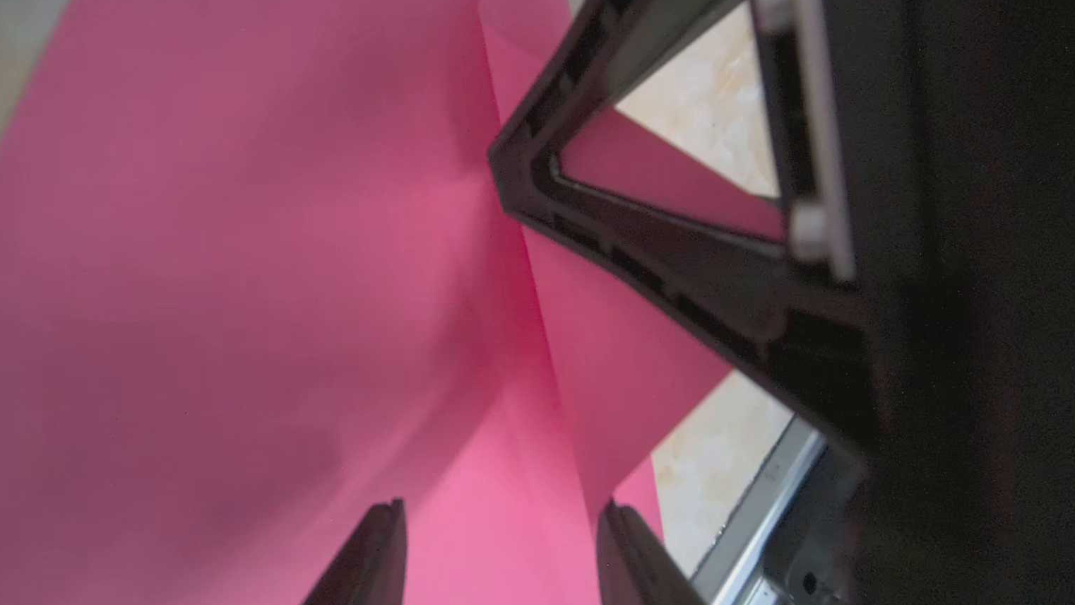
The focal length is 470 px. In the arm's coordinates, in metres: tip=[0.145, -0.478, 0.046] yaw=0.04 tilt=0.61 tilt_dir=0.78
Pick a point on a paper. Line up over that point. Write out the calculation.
Paper: pixel (243, 328)
Going straight down, the gripper lands at: (433, 449)
Error right in the image ~ -0.042 m
Error up in the image ~ 0.034 m
Image right, in the arm's axes = (cos(yaw), sin(yaw)) = (cos(0.04), sin(0.04)) = (0.999, 0.040)
Image up, in the arm's axes = (-sin(yaw), cos(yaw)) = (-0.040, 0.999)
Move = error right * image right + error up * image up = -0.042 * (0.999, 0.040) + 0.034 * (-0.040, 0.999) = (-0.043, 0.032) m
New position = tip + move = (0.145, -0.478) + (-0.043, 0.032) = (0.102, -0.446) m
Distance to move = sqrt((-0.043)**2 + 0.032**2) = 0.054 m
Lined up to begin with (within 0.02 m)? 0.054 >= 0.02, so no
